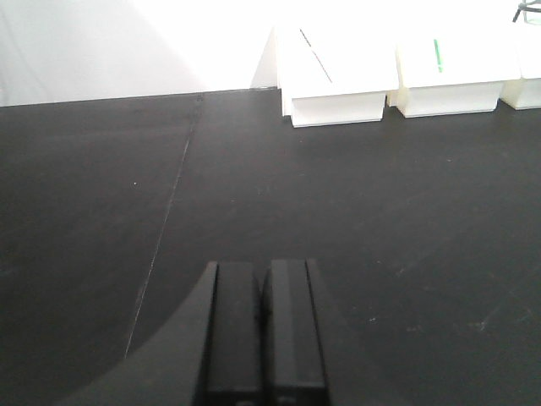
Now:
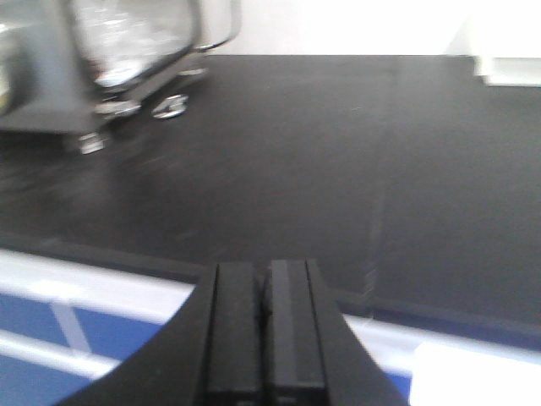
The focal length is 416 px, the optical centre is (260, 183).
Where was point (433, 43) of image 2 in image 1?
[238, 76]
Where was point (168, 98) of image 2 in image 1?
out of view
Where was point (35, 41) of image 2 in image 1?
out of view
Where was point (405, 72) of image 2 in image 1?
[206, 117]
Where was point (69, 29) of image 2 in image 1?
out of view
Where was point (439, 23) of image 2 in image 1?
[240, 54]
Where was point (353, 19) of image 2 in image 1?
[143, 54]
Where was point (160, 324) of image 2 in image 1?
out of view
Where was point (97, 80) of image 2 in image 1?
out of view
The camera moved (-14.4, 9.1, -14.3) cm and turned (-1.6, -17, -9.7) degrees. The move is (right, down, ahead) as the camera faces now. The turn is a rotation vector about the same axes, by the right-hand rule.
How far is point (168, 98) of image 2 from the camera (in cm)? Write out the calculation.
Match in image 1: out of view, so can't triangulate
Depth by eye ≈ 74.1 cm
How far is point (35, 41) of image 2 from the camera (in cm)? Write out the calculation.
Match in image 1: out of view, so can't triangulate
Depth by eye ≈ 52.3 cm
